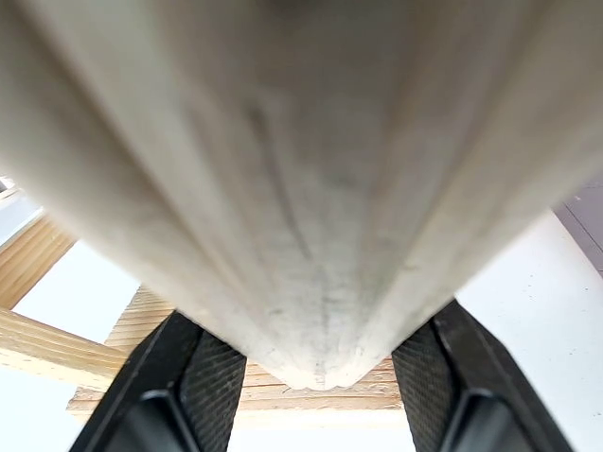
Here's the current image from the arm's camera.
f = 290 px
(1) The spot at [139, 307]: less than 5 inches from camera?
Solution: no
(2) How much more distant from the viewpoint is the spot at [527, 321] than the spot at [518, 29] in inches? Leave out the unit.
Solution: 7
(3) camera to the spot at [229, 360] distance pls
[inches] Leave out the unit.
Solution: 3
